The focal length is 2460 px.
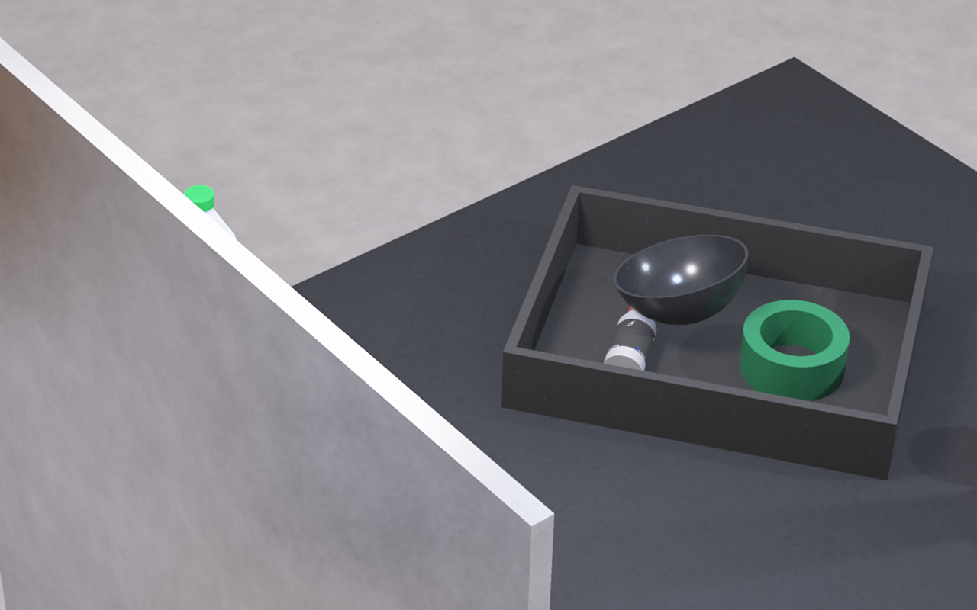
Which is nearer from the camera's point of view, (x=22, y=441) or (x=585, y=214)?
(x=22, y=441)

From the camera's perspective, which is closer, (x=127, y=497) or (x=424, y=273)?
(x=127, y=497)

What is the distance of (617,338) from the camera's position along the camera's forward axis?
257.0 centimetres

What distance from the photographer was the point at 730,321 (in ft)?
8.71

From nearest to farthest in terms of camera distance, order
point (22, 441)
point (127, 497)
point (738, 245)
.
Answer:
point (127, 497), point (22, 441), point (738, 245)

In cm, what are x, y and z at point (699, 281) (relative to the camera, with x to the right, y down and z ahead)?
(22.6, -2.5, 263.5)

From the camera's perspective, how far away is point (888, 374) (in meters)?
2.59

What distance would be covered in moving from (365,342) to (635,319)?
28.8 cm

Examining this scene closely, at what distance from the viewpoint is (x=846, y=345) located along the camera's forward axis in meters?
2.55

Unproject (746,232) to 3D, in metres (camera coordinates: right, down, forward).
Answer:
(0.281, -0.079, 2.686)

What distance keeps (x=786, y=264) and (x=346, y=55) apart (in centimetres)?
208.4

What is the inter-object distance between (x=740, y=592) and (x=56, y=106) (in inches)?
31.45

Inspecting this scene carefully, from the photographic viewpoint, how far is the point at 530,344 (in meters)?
2.58

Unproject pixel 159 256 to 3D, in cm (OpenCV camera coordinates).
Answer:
(-26.5, -3.9, 198.7)

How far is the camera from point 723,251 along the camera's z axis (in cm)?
262.2

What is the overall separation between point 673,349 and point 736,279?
0.401 feet

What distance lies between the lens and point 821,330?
8.508ft

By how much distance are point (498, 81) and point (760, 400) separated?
2.22 m

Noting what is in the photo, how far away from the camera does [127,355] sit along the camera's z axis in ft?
6.97

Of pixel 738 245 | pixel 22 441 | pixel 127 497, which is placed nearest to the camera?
pixel 127 497

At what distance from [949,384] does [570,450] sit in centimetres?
41.6

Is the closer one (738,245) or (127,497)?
(127,497)

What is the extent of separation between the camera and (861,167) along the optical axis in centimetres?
288.8
